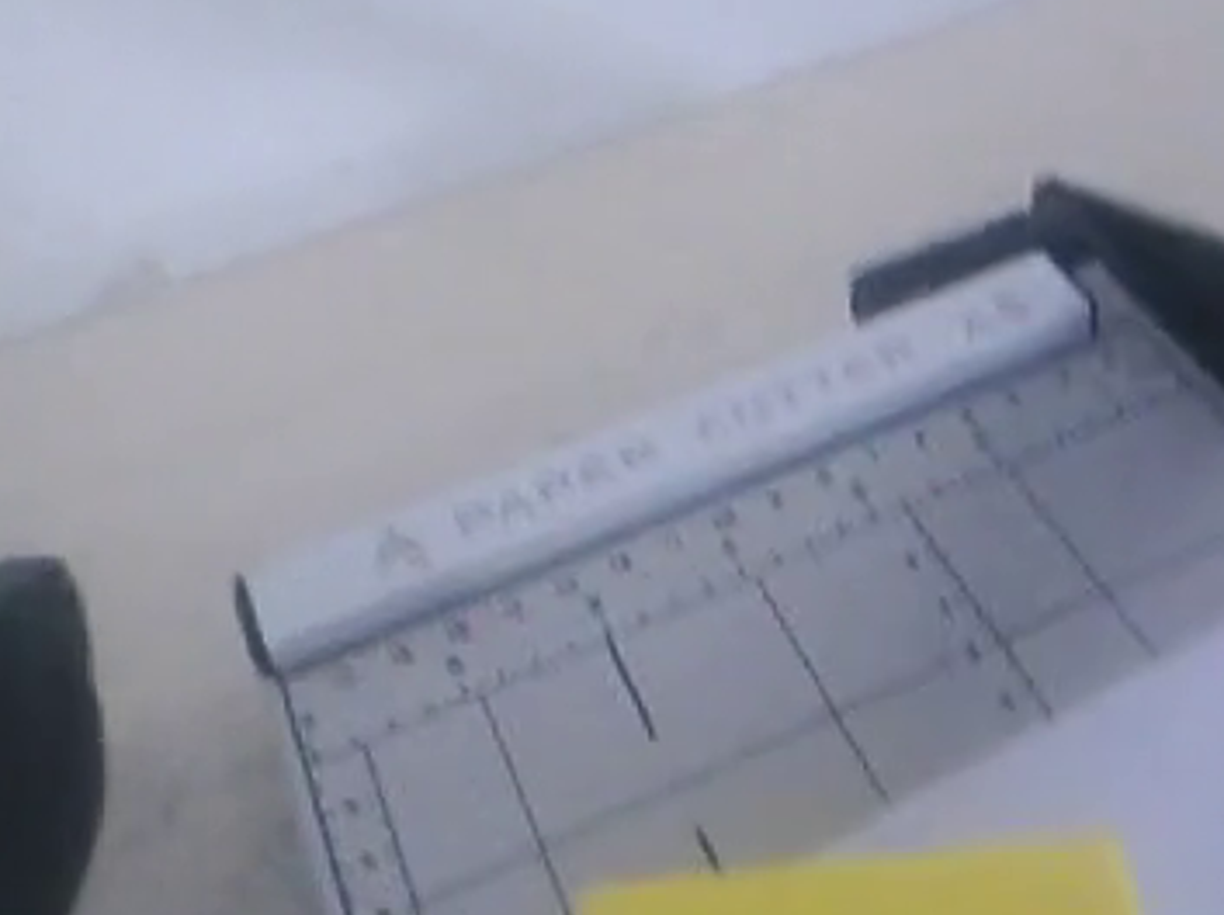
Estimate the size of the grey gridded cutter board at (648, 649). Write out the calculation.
True span ≈ 17.6 cm
Edge pixels: (310, 833), (1184, 359)
Span in pixels = √((1184 − 310)² + (833 − 359)²) = 994 px
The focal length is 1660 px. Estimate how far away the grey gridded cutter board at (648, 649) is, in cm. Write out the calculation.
Distance = focal length × true span / span in pixels = 1660 × 17.6 / 994 = 29.4 cm
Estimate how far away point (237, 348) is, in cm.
39.9
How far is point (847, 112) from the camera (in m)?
0.445
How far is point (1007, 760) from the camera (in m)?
0.258
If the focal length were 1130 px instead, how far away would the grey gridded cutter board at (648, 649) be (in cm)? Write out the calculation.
Distance = focal length × true span / span in pixels = 1130 × 17.6 / 994 = 20.0 cm
